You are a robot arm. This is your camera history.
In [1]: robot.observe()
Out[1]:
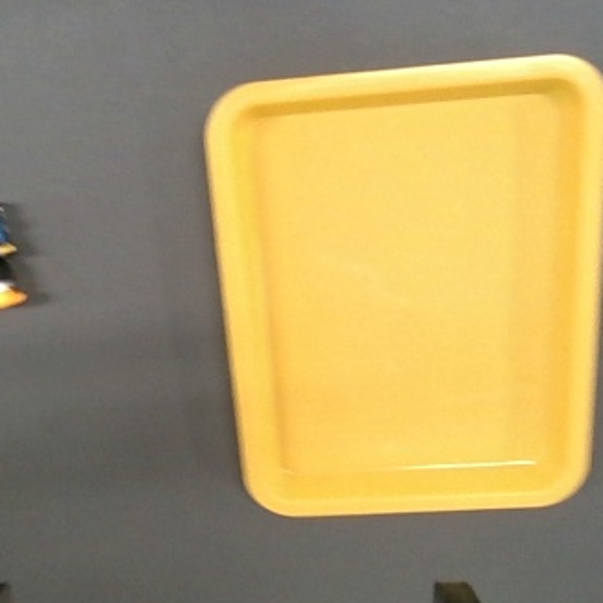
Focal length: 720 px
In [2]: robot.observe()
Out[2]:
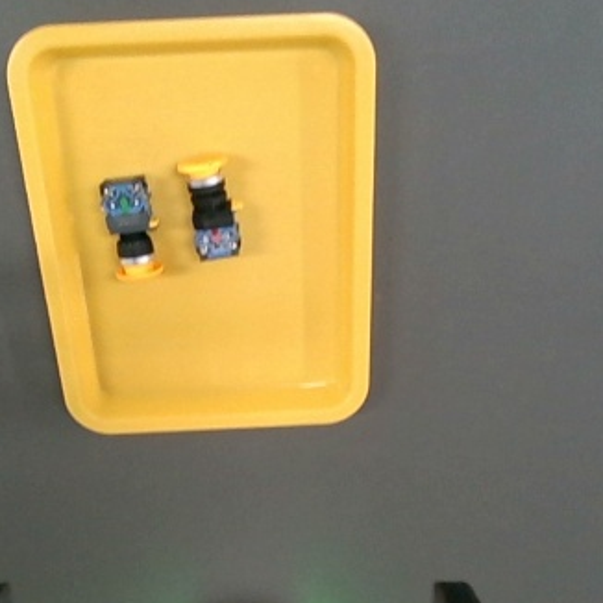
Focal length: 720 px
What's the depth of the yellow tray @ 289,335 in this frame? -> Somewhere near 63.4 cm.
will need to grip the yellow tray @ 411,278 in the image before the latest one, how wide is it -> 26.7 cm or so.
